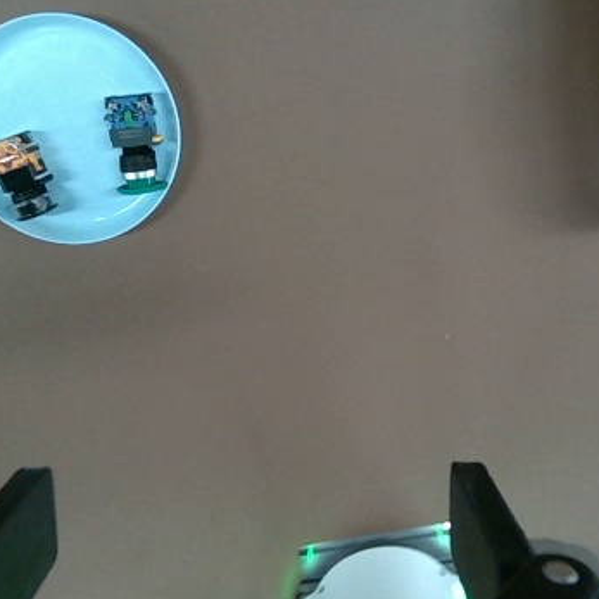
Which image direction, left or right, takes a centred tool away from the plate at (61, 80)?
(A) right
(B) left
(A) right
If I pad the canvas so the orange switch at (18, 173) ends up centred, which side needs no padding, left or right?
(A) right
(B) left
(A) right
